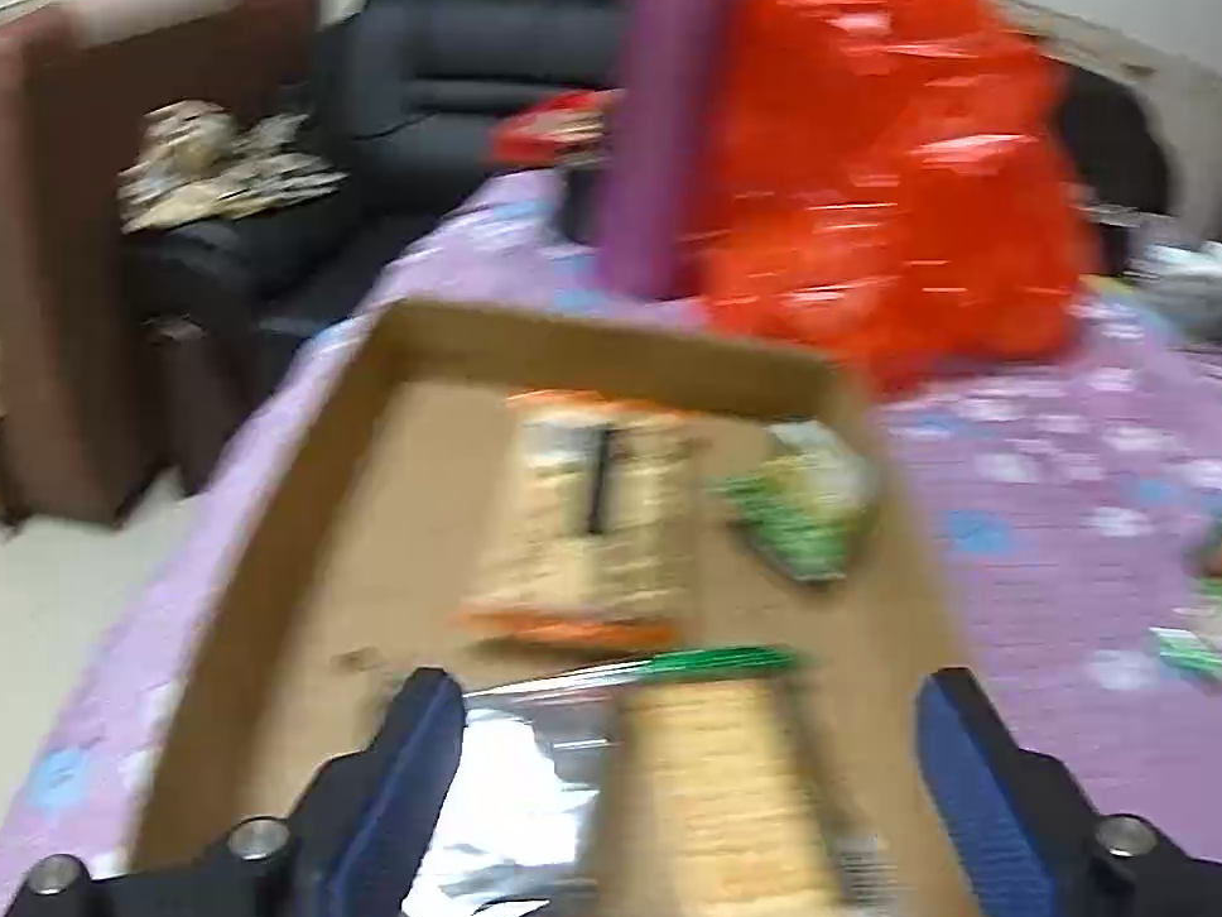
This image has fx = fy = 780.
### To centre the small green packet seen at column 804, row 500 in the photo, should the small green packet seen at column 804, row 500 be slid left or right, as seen from the camera?
Left.

### In top-left-origin pixel coordinates, is the y of the small green packet seen at column 804, row 500 minus the y of the silver foil pouch negative or positive?
Negative.

### Which of the silver foil pouch or the small green packet seen at column 804, row 500 would a right-to-left scan of the image pass over first?
The small green packet.

### In a Cartesian frame with y pointing up over the image, would subtracting the y of the silver foil pouch from the y of the small green packet seen at column 804, row 500 give a positive or negative number?
Positive.

### If this photo were flipped left-to-right, would the silver foil pouch be to the right or left of the green-ended cracker pack seen at column 760, row 848?
Right.

### When painting this scene from back to front, would the small green packet seen at column 804, row 500 be painted after the silver foil pouch?
No.

